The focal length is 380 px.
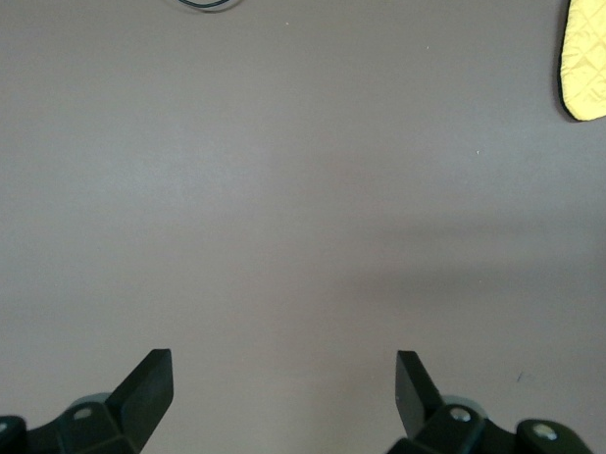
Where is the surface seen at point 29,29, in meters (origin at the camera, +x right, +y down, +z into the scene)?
(-0.420, -0.303, 0.588)

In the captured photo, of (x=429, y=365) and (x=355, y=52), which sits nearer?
(x=355, y=52)

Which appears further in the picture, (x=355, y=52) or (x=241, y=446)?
(x=241, y=446)

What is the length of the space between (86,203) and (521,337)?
2.431ft

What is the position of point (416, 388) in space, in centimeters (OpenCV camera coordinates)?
(3.6, 5.1, 11.9)

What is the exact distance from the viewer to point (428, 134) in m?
0.594

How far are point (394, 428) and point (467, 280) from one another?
0.277 m

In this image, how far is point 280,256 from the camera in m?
0.610

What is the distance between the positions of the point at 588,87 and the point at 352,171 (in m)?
0.379

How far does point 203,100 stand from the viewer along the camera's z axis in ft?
1.947

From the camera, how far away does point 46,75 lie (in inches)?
23.36

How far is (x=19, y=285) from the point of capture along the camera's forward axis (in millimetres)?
620

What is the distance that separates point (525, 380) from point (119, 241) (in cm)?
70.8

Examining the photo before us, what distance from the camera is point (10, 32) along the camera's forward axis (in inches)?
23.18

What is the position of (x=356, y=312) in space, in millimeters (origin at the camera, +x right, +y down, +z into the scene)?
(87, 139, 617)

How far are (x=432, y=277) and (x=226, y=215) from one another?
34.7cm

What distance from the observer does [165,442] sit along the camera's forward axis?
64.0 cm

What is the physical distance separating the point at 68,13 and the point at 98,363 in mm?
557

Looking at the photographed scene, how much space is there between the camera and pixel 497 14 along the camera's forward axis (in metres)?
0.578

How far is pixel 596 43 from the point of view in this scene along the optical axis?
0.567m
